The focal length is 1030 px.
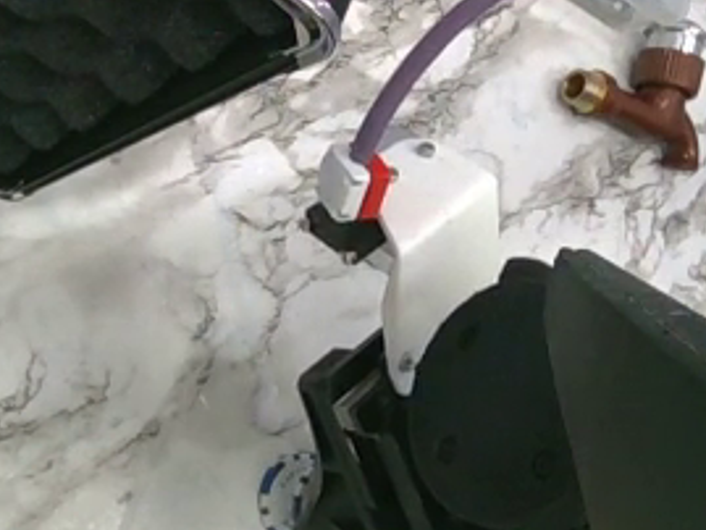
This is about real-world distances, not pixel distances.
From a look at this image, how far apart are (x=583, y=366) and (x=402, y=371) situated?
0.641 feet

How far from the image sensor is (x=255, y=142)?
46.5 cm

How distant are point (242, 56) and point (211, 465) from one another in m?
0.259

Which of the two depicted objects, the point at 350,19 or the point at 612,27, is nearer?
the point at 350,19

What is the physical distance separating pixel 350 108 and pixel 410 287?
0.196 metres

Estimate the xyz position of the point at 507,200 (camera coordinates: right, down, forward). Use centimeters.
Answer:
(8.1, -3.5, 55.3)

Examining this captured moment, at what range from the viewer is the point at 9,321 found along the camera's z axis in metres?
0.396

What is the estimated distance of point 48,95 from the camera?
285 mm

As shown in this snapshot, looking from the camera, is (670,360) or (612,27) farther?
(612,27)

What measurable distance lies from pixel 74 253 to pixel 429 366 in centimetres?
20.4

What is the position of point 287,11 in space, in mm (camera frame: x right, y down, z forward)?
(-13, -50, 198)

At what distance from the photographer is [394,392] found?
1.108 feet

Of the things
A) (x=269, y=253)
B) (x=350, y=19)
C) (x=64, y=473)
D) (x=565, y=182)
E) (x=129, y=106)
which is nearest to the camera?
(x=129, y=106)

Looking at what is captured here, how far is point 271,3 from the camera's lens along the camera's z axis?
0.657 feet

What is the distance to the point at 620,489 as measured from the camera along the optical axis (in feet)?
0.409

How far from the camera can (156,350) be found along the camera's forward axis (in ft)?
1.416

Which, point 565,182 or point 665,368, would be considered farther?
point 565,182

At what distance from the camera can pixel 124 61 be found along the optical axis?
9.97 inches

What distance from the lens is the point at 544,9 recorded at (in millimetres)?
579

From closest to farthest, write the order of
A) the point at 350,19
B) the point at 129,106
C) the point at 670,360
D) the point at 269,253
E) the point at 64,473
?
the point at 670,360 < the point at 129,106 < the point at 64,473 < the point at 269,253 < the point at 350,19

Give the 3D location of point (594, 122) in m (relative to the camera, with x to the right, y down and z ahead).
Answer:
(0.138, -0.083, 0.597)

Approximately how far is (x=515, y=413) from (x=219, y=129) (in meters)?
0.255

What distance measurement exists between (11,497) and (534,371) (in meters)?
0.241
